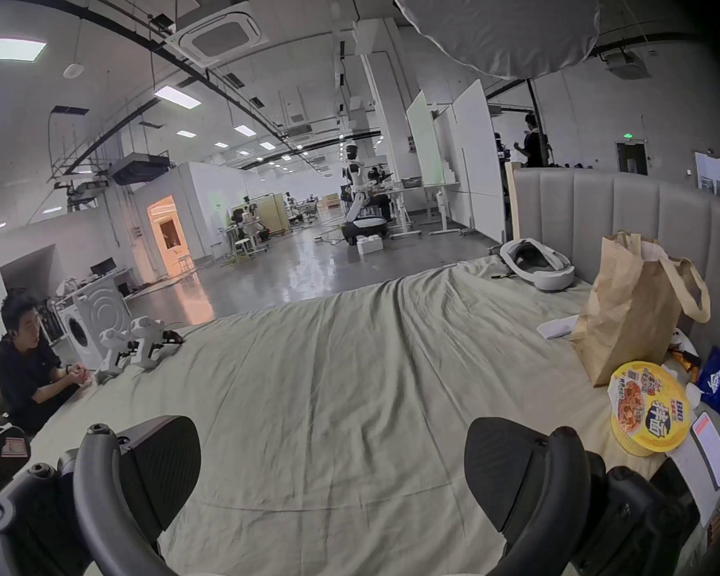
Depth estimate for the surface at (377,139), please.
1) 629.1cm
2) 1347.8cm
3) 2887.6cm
1
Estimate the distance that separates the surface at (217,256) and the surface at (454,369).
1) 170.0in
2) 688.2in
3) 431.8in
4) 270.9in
4
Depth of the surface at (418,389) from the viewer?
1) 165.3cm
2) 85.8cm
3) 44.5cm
3
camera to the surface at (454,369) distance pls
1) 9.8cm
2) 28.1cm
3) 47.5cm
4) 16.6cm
3
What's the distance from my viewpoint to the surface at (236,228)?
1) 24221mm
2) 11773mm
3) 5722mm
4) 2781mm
3
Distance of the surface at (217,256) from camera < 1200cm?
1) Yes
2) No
1
